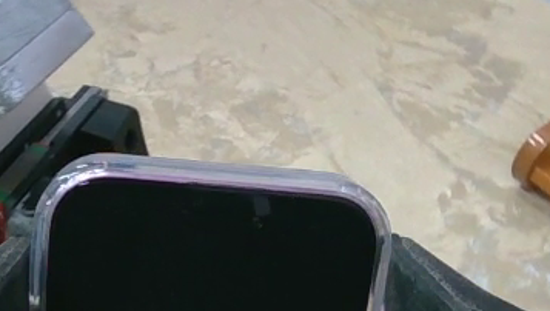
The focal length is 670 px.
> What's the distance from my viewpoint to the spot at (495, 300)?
105 mm.
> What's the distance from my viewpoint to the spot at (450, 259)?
370 mm.
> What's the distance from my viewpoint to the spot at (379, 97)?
470 mm.
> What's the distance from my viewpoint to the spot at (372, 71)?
491 mm.
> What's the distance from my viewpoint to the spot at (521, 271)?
360 mm.
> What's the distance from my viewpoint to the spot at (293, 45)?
524 mm.
